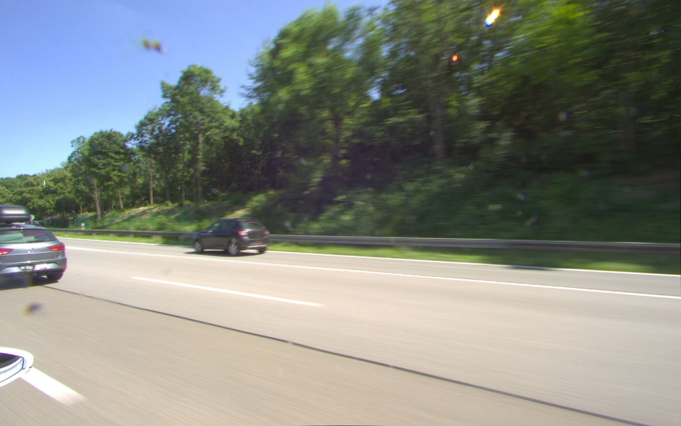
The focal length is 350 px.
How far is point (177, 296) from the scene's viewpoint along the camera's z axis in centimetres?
723

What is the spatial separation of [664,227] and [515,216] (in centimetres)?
499

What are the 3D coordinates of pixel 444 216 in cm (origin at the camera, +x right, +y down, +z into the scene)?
(521, -14, 1754)

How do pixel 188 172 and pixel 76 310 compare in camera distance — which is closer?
pixel 76 310

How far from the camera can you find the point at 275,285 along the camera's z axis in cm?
833

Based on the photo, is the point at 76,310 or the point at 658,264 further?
the point at 658,264

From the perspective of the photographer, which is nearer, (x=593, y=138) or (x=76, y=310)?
(x=76, y=310)

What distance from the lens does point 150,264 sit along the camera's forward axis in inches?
505

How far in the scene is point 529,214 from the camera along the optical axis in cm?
1576

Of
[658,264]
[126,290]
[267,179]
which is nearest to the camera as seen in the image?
[126,290]

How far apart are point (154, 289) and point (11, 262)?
8.54 feet

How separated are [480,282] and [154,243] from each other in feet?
75.0

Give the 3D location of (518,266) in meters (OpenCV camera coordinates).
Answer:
(5.86, 1.48, 11.49)

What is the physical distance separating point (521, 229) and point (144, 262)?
15.7m

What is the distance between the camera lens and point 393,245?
47.4 feet

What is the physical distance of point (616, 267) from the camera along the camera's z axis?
33.6ft

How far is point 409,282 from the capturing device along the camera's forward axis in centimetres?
880

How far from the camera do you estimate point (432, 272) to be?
10211 millimetres

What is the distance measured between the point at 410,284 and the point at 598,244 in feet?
30.2

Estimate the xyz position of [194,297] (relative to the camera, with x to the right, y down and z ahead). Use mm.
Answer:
(-3010, 1536, 7174)

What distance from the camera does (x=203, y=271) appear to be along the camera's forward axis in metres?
10.9

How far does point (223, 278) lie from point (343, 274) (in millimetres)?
3350

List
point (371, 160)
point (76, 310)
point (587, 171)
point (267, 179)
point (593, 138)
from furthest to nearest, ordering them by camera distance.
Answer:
1. point (267, 179)
2. point (371, 160)
3. point (593, 138)
4. point (587, 171)
5. point (76, 310)
